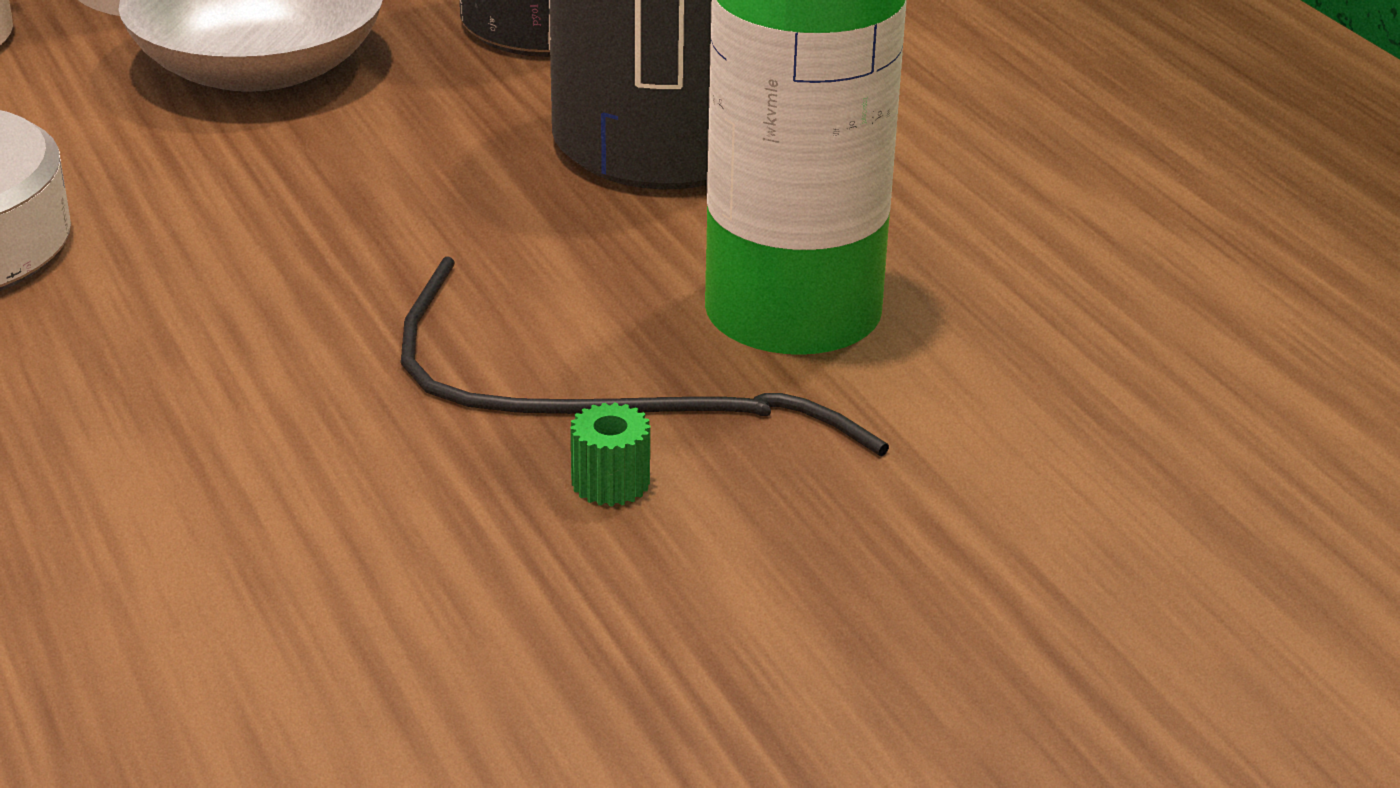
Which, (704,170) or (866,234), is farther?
(704,170)

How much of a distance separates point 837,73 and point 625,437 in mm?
128

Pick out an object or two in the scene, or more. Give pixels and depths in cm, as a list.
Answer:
- bowl (249,36): 90.6 cm

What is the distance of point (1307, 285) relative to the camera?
77.0 centimetres

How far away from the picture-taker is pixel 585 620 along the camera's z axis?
2.024 ft

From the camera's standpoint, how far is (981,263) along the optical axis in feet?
2.553

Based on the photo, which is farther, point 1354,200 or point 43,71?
point 43,71

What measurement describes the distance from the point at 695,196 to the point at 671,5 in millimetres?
77

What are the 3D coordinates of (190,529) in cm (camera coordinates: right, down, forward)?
(-14.8, 3.9, 64.7)

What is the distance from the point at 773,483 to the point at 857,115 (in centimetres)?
11.6

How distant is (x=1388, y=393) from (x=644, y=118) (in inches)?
10.71

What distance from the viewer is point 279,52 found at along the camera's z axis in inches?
33.05

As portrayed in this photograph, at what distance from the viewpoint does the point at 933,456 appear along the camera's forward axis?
2.242 feet

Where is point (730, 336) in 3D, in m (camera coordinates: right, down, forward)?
(0.010, -0.019, 0.735)

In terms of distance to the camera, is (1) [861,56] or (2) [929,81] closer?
(1) [861,56]

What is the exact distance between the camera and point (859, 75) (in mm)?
675

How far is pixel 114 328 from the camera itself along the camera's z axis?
73.4 centimetres

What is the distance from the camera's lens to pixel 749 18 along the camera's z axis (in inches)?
26.29
